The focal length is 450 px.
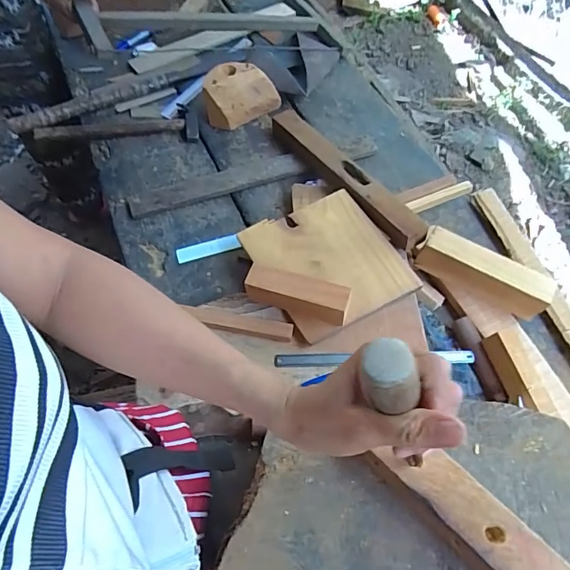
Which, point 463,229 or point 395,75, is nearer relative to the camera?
point 463,229

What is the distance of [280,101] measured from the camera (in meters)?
0.984

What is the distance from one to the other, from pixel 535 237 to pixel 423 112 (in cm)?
65.2

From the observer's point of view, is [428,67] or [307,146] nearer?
[307,146]

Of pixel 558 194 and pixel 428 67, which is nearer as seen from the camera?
pixel 558 194

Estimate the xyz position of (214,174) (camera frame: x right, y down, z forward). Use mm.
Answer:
(-138, -219, 903)

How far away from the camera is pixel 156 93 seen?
1.016 metres

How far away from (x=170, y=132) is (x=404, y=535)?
33.65 inches

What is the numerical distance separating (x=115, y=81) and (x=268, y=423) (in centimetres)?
96.5

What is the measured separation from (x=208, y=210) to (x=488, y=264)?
51.2 centimetres

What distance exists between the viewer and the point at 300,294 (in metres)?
0.657

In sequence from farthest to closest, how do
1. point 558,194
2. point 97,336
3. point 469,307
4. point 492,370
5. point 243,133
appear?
point 558,194
point 243,133
point 469,307
point 492,370
point 97,336

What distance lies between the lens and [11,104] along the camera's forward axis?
114.4 centimetres

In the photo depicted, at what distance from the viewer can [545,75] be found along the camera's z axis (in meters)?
1.864

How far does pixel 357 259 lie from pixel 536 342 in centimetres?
32.4

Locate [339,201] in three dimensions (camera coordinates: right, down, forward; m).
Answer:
(0.096, -0.145, 0.789)

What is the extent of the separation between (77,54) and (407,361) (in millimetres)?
1195

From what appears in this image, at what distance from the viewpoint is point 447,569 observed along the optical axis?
402mm

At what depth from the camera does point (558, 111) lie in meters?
1.719

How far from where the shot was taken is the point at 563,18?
2.067 m

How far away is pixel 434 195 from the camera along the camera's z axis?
82.9cm

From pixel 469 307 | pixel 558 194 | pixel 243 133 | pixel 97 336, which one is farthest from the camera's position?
pixel 558 194

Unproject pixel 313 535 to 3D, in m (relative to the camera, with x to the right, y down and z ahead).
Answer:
(0.027, 0.232, 0.415)
